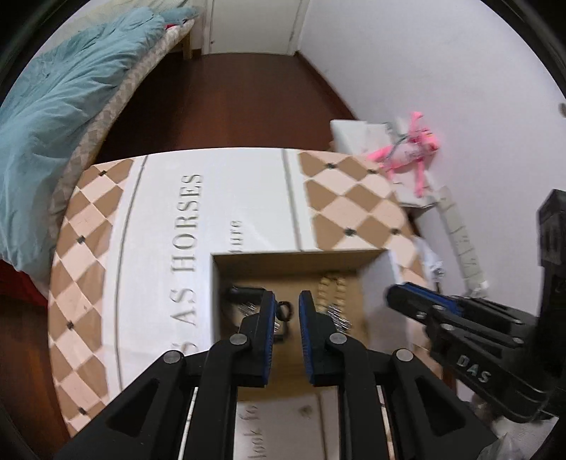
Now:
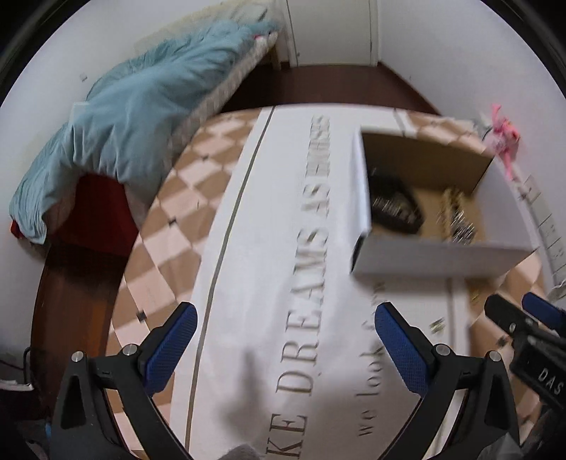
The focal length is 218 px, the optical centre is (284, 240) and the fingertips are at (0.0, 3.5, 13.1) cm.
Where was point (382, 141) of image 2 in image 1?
[241, 257]
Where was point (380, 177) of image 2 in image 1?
[238, 294]
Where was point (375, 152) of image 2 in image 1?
[235, 261]
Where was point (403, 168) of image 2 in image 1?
[271, 268]
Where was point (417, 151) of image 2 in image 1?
[289, 257]
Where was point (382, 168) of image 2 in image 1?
[245, 274]
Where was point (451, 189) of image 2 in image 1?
[330, 277]
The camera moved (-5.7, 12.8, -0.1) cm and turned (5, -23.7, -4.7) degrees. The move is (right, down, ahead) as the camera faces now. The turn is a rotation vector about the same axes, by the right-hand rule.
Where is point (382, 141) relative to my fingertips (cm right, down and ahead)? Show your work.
Same point in image 1: (241, 257)
Lens distortion: too large to triangulate
Depth ≈ 18.2 cm
Right of the camera ≈ 9.6 cm
Down from the camera ≈ -9.8 cm
From the fingertips = (right, down, depth) − fingertips = (9.6, -9.8, 18.2) − (0.0, 3.5, 13.1) = (9.6, -13.3, 5.1) cm
Between the fingers? no
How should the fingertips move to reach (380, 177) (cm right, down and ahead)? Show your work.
Same point in image 1: (238, 294)
Lens distortion: noticeable, but triangulation still works here
Corrected for the turn = (238, 294) rotated by (-5, 23.7, 4.7) degrees = (324, 314)
Parallax in y = 314 − 177 = 137 px
Pixels from centre = 314 − 240 = 74 px
Depth = (focal length × move down − pixels from centre × move ahead) ÷ parallax = (218 × 12.8 − 74 × (-0.1)) ÷ 137 = (2790.4 − (-7.4)) ÷ 137 = 2797.8 ÷ 137 = 20.4 cm
Right of the camera ≈ 10.0 cm
Down from the camera ≈ -6.5 cm
From the fingertips = (right, down, depth) − fingertips = (10.0, -6.5, 20.4) − (0.0, 3.5, 13.1) = (10.0, -10.0, 7.3) cm
Between the fingers? no
